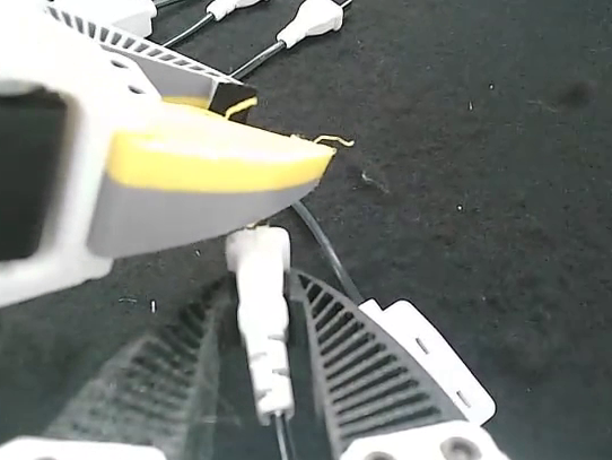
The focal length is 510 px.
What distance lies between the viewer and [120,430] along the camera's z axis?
80mm

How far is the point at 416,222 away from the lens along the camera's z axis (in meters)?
0.23

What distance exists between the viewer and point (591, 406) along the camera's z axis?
0.633 feet

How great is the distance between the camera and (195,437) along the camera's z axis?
8.6 cm

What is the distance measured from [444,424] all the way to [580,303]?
162mm

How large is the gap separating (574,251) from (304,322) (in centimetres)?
16.4

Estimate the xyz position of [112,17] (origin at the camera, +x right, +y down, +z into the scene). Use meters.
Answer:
(-0.096, -0.105, 0.251)

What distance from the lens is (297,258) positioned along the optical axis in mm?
215

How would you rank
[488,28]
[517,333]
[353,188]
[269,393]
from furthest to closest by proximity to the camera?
1. [488,28]
2. [353,188]
3. [517,333]
4. [269,393]

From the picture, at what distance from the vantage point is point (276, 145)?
0.10 meters

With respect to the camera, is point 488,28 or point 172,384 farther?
point 488,28

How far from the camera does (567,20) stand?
1.014 feet

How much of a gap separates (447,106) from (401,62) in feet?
0.12

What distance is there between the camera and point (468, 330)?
20.4 cm

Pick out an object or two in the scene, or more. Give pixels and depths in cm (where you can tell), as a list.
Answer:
- lead (282, 443)
- white two-prong plug (264, 332): 11.3 cm

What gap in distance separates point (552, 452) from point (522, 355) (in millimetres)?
35

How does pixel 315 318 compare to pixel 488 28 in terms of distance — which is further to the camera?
pixel 488 28

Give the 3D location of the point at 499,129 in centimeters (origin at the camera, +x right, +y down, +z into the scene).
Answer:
(9.8, -5.1, 26.0)
